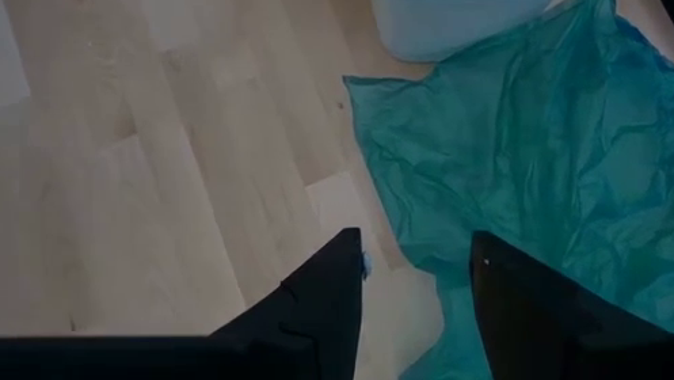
From the camera's viewpoint, is the spot at pixel <541, 121> closer in than the spot at pixel <214, 60>?
Answer:
Yes.
From the camera's viewpoint, is the spot at pixel <383, 338> closer in than the spot at pixel <30, 35>?
Answer:
Yes.
From the camera's viewpoint, is the spot at pixel <132, 192> closer in than the spot at pixel <591, 277>?
Answer:
No.
the depth at the spot at pixel <417, 345> (cm)?
Answer:
37.5
What distance separates the spot at pixel <383, 338> from the spot at pixel <214, 60> (cm)?
Answer:
29.9
